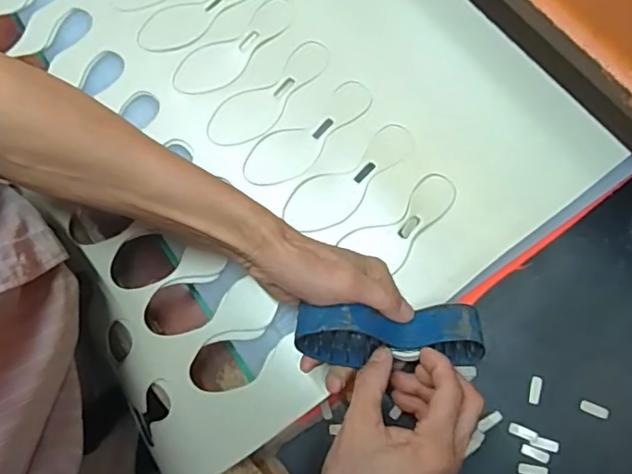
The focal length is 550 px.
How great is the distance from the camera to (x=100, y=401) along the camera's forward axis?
1.813ft

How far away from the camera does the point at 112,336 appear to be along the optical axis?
493 millimetres

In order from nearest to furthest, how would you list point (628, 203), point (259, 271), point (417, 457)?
point (417, 457)
point (259, 271)
point (628, 203)

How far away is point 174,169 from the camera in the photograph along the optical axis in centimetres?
39.3

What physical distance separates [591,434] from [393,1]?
1.386 feet

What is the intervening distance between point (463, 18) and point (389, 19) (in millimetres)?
67

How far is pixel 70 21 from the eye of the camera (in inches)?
21.51

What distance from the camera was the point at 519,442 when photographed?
47.5cm

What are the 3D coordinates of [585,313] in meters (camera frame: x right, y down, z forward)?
(0.241, 0.068, 0.498)

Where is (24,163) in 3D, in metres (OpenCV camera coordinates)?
(-0.199, -0.051, 0.377)

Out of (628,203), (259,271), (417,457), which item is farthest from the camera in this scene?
(628,203)

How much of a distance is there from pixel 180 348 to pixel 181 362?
1.1 cm

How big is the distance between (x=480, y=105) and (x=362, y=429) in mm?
294

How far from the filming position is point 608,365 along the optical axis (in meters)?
0.486

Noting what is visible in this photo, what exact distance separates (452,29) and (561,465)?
39.2 cm

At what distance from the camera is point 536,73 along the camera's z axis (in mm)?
490

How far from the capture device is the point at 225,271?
483mm

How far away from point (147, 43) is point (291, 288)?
301 mm

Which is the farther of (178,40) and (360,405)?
(178,40)

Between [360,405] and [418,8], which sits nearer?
[360,405]

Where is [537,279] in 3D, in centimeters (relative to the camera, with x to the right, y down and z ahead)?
(20.2, 3.9, 50.9)

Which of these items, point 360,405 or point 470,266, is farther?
point 470,266

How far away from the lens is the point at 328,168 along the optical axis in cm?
49.2
